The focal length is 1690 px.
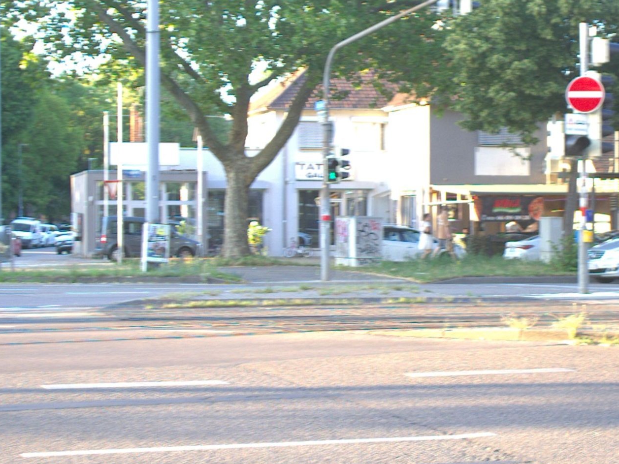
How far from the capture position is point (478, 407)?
10.8m

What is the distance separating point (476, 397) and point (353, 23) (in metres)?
32.2

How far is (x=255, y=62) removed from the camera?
1668 inches

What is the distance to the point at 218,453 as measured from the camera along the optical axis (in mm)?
8884

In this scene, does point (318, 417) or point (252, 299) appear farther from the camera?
point (252, 299)

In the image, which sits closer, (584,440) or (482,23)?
(584,440)

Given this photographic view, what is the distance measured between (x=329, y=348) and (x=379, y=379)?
2.05 m

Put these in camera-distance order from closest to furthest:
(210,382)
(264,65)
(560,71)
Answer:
(210,382) < (560,71) < (264,65)

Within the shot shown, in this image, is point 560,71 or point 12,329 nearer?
point 12,329

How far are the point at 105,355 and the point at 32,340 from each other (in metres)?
1.41

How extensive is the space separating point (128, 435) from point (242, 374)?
3.05 metres

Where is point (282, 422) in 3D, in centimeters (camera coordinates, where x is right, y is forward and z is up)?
(-16, 997, -112)

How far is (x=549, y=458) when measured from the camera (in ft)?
29.4

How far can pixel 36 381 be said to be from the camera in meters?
11.7

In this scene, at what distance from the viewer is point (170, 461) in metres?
8.49

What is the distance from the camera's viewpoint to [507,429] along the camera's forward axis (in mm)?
9876

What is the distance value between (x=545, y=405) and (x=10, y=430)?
11.8ft

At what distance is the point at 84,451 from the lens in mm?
8832

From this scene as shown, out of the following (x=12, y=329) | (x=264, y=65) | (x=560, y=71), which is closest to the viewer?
(x=12, y=329)

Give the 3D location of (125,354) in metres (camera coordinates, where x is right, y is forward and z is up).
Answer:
(-1.47, 13.45, -0.97)

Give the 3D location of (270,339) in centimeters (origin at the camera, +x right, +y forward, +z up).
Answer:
(-34, 1493, -94)

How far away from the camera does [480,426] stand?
10066mm

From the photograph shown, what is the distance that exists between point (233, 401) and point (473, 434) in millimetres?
1831
